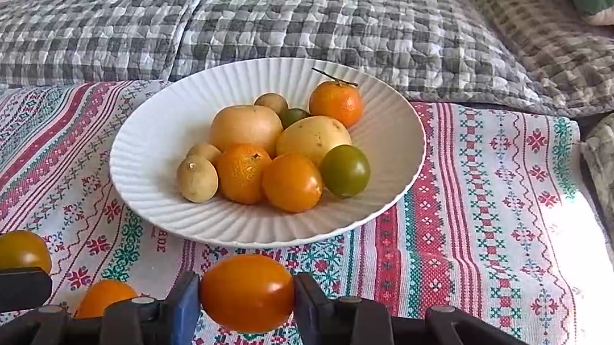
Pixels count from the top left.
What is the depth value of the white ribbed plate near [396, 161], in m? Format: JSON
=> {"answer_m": 0.252}
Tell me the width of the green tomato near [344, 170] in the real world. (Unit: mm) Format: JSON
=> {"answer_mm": 29}
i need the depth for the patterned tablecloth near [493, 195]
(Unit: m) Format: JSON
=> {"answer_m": 0.256}
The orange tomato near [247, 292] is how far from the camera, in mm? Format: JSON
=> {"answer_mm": 128}
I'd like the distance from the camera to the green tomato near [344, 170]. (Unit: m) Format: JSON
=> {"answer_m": 0.234}
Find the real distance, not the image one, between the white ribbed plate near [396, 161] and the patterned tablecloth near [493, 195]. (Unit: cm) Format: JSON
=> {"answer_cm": 8.0}
